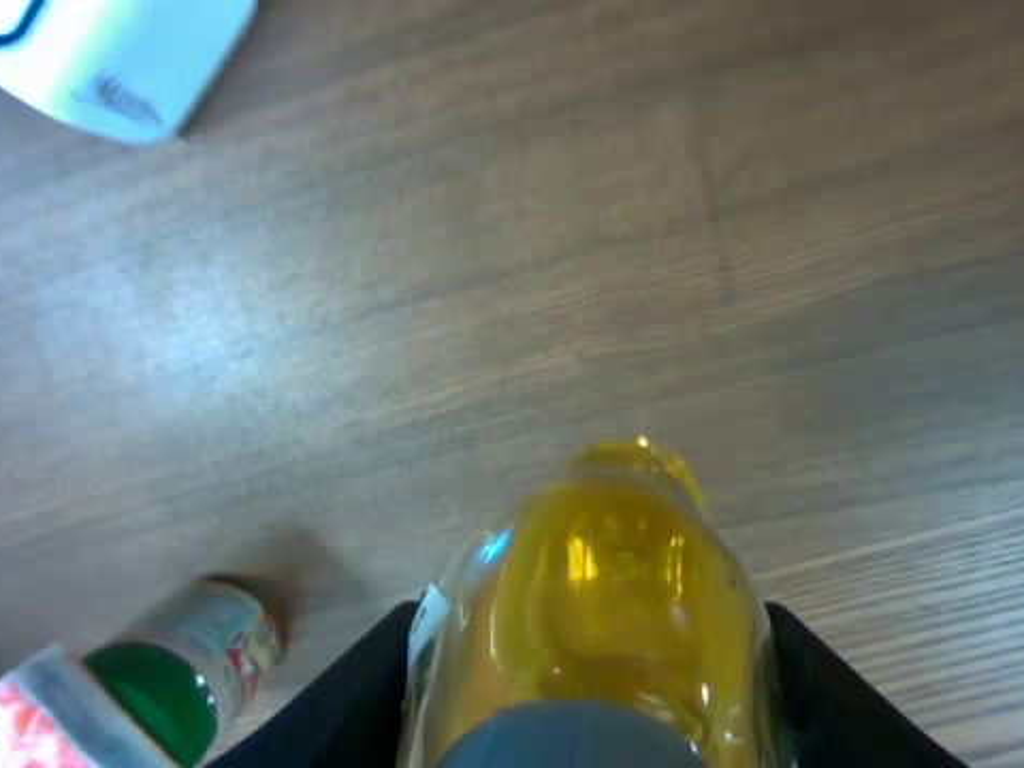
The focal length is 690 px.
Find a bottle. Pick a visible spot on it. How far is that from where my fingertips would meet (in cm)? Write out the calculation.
Where the fingertips would meet: at (591, 636), depth ~ 9.5 cm
Bottle: at (180, 670), depth ~ 28.8 cm
Ahead = object depth - fingertip depth = 28.8 - 9.5 = 19.3 cm
Right of the fingertips ~ -17.3 cm
Down from the fingertips ~ 8.6 cm
Straight-line distance = sqrt(ahead**2 + right**2 + down**2) = sqrt(19.3**2 + (-17.3)**2 + 8.6**2) = 27.3 cm
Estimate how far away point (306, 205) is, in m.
0.309
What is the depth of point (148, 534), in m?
0.345
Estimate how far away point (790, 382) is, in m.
0.312
